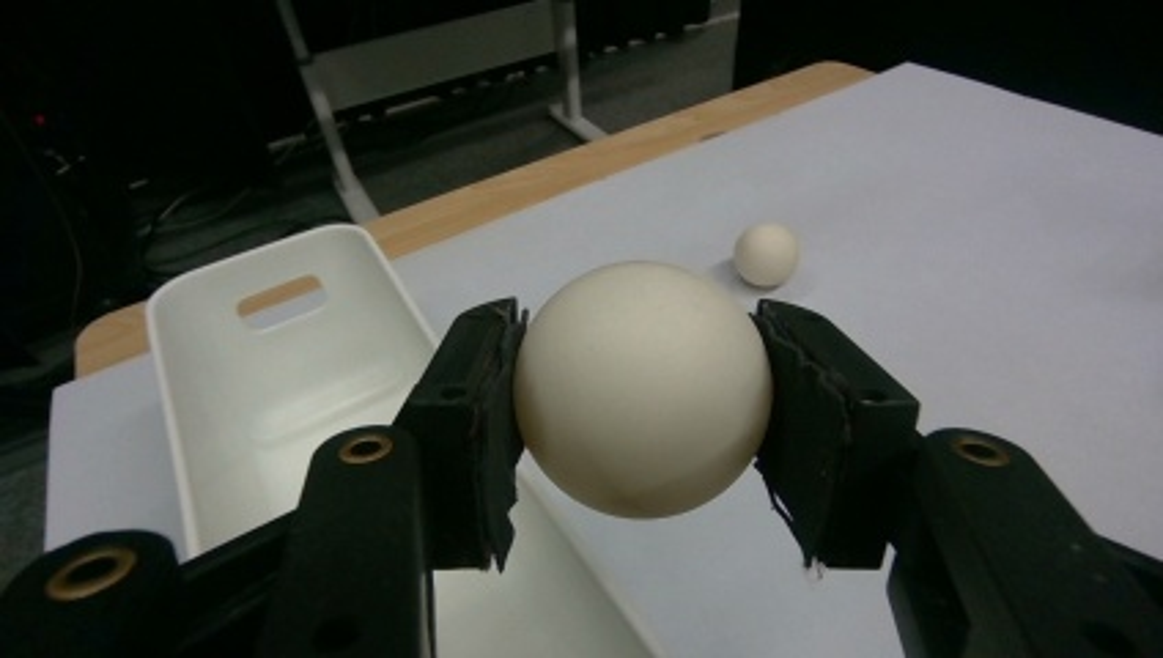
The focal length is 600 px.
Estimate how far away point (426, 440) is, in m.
0.073
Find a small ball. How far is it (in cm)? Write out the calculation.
Pixel: (766, 253)
Opposite edges: (737, 250), (796, 262)
Span in pixels = √((796 - 737)² + (262 - 250)²) = 60 px
Real span ≈ 3.6 cm
Distance from the camera = focal length × real span / span in pixels = 600 × 3.6 / 60 = 36.0 cm
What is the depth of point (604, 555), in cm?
25.7
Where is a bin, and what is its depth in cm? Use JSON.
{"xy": [212, 357], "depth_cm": 28.8}
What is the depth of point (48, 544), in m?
0.281
